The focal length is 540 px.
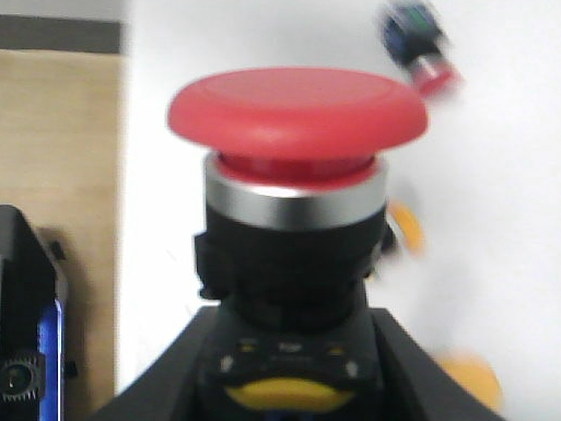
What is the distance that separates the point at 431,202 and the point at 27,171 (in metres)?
0.961

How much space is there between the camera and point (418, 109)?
8.4 cm

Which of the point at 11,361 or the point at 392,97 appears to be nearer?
the point at 392,97

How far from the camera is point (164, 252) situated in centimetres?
34.0

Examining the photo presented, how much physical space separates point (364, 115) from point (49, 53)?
4.173 feet

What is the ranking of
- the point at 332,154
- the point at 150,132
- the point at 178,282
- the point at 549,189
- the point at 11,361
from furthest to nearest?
the point at 11,361, the point at 549,189, the point at 150,132, the point at 178,282, the point at 332,154

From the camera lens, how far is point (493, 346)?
360mm

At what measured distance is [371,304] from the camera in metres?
0.352

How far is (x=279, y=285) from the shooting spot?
8.8 centimetres

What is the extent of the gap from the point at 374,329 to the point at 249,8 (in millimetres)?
343

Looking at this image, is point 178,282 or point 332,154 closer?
point 332,154

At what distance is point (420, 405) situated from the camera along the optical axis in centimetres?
7.5

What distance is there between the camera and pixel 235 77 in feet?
0.300

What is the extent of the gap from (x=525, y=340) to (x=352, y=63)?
0.753 feet

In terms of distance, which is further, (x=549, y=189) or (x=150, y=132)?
(x=549, y=189)

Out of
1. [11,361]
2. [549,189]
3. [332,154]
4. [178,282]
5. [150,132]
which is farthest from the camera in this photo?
[11,361]

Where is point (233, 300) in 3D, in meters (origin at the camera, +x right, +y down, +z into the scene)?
(-0.008, 0.016, 0.097)

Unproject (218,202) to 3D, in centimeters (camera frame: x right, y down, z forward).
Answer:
(-1.0, -0.1, 8.5)

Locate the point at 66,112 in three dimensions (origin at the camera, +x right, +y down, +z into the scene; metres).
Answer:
(-0.453, -0.208, 1.160)

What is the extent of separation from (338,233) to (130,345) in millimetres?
270

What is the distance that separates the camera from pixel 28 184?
1.105m

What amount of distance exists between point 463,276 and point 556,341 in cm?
7.8

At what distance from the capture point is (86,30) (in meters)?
1.142
